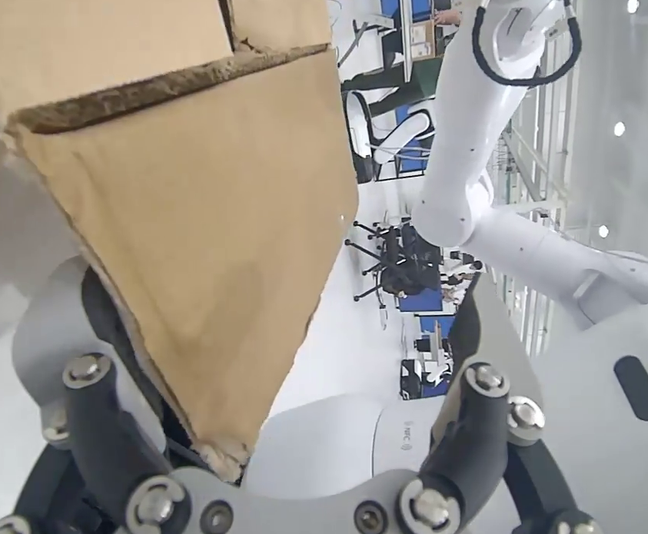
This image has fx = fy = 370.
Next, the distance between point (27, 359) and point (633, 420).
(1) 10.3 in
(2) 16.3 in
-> 2
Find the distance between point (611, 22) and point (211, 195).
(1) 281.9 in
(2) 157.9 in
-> 1
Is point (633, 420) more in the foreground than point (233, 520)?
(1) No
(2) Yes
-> 1
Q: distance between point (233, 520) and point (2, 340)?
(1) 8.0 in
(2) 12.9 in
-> 1
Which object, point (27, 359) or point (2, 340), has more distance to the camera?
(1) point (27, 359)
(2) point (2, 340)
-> 2
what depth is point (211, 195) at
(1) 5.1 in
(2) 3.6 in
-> 1
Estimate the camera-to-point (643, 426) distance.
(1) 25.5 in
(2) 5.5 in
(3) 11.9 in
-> 3
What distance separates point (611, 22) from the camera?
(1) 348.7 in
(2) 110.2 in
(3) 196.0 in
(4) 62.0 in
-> 3
